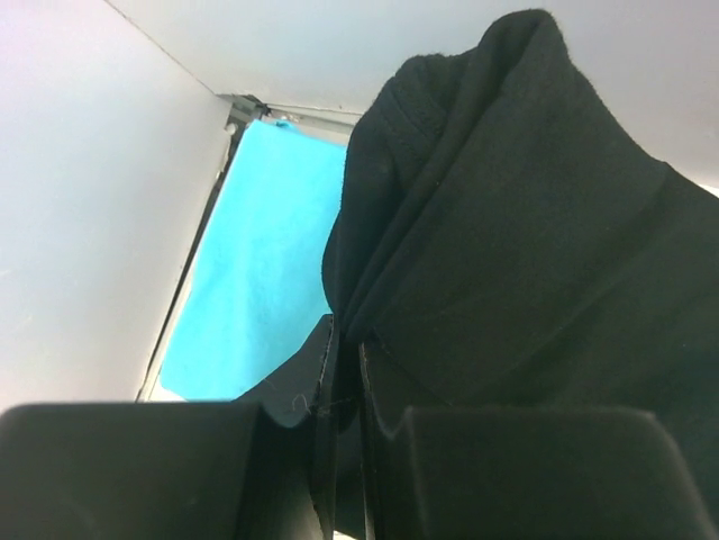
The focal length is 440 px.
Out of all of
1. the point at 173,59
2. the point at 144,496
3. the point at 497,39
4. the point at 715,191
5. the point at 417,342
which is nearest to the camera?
the point at 144,496

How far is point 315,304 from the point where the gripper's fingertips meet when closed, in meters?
0.149

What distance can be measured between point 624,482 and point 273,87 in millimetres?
355

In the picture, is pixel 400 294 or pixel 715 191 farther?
pixel 715 191

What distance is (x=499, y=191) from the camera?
13.6 centimetres

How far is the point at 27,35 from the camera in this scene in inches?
9.96

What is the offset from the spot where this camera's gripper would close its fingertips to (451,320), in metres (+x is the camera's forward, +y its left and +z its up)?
(0.002, -0.036, 0.002)

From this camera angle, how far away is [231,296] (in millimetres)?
319

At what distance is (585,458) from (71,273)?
0.362m

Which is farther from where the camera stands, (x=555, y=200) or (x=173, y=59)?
(x=173, y=59)

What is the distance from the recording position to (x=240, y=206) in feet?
1.080

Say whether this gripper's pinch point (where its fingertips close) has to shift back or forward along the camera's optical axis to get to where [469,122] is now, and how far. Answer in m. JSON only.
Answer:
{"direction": "back", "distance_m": 0.024}

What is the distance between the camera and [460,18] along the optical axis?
187 mm

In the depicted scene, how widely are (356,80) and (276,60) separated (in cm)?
5.8

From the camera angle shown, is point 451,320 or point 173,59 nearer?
point 451,320

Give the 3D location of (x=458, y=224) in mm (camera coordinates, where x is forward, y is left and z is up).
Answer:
(136, -33, 15)

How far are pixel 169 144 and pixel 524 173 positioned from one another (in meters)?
0.315

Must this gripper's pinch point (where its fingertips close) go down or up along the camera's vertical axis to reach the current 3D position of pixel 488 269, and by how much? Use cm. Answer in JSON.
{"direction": "up", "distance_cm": 2.0}

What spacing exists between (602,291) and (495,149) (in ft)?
0.280

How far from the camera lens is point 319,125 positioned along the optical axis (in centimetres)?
35.1

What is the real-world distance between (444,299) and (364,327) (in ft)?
0.103

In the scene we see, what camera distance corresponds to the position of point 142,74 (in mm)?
324

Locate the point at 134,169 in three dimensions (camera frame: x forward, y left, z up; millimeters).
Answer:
(341, 169, 82)

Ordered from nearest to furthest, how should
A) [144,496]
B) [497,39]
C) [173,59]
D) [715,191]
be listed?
[144,496], [497,39], [715,191], [173,59]

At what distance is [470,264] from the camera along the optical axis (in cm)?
14.4

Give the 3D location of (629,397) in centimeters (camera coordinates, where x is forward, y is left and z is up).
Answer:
(18.6, -11.9, -5.3)

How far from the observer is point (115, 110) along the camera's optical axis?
0.314 metres
